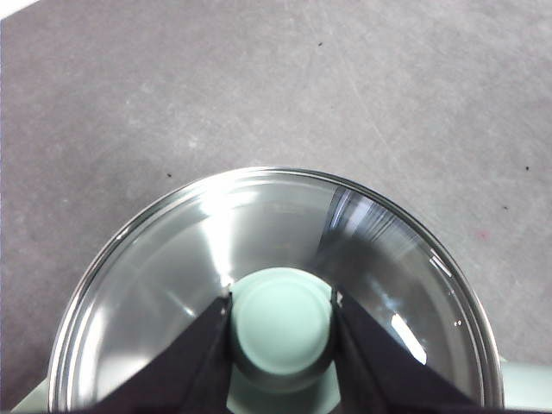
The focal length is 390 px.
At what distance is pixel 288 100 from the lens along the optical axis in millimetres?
389

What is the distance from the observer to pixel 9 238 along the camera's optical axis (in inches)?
12.26

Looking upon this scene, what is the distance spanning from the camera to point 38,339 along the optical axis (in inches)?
10.88

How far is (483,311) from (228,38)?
14.98 inches

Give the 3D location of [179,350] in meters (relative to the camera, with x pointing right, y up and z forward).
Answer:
(-0.022, -0.031, 0.086)

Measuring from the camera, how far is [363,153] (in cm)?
36.2

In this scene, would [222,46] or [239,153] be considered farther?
[222,46]

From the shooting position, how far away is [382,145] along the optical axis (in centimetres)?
36.7

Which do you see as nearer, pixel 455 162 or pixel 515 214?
pixel 515 214

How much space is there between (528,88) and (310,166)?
249 millimetres

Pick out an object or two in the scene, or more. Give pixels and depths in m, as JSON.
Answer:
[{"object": "lid", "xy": [208, 250], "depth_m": 0.167}]

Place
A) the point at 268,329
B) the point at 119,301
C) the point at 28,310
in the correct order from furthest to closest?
the point at 28,310 → the point at 119,301 → the point at 268,329

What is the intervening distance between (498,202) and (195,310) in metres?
0.292

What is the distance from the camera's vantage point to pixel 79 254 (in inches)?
12.07

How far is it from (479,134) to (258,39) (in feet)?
0.813

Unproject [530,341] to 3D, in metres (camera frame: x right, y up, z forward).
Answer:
(0.182, -0.099, 0.287)

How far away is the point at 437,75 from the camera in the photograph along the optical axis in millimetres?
411

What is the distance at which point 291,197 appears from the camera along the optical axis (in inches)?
6.91
